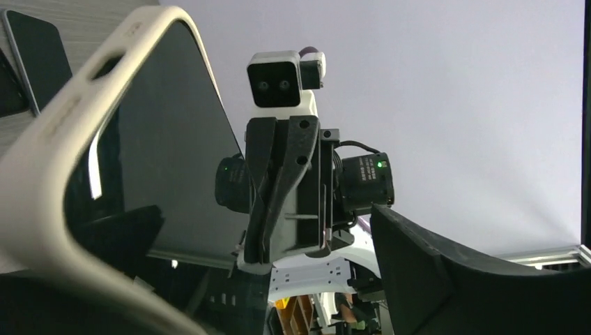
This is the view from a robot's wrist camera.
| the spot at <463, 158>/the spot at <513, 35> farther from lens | spot at <463, 158> |
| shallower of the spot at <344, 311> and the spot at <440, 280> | spot at <440, 280> |
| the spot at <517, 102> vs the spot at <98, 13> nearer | spot at <98, 13> |
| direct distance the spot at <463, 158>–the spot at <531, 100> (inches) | 8.0 |
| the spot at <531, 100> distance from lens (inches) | 28.4 |
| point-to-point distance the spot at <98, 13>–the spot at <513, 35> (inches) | 34.1 |
